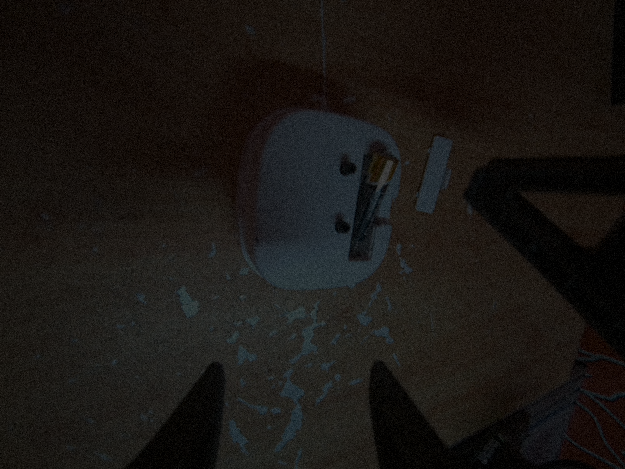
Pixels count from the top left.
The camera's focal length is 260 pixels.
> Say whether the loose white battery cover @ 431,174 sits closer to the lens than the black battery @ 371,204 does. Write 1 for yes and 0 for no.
0
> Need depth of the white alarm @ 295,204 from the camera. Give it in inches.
5.1 inches.
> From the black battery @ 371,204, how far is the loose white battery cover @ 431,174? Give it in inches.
4.1 inches.
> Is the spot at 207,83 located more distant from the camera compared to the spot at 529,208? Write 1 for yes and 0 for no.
1
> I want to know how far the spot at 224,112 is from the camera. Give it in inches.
5.4 inches.
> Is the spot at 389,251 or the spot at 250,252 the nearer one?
The spot at 250,252.
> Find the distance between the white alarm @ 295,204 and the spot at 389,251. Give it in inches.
4.7 inches.
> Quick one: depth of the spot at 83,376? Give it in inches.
5.4 inches.
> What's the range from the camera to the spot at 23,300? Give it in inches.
4.6 inches.
